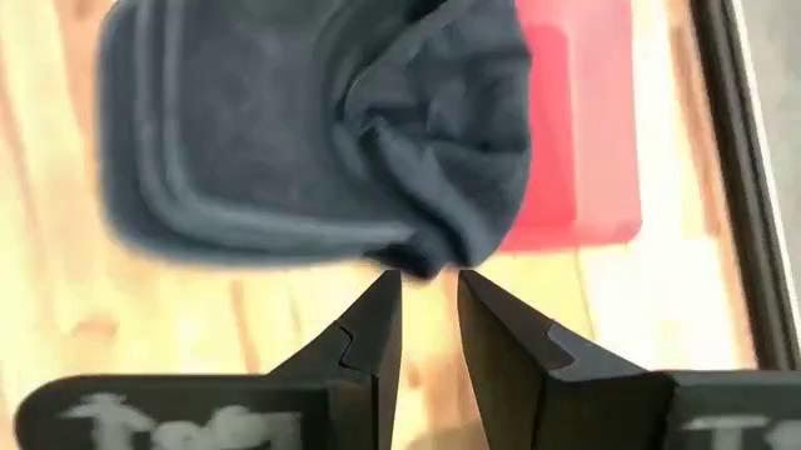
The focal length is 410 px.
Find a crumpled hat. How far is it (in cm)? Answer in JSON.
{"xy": [314, 138], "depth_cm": 32.1}
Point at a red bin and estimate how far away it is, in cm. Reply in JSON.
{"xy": [582, 138], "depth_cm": 33.2}
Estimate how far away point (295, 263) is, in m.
0.323
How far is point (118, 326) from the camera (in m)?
0.318
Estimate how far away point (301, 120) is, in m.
0.322
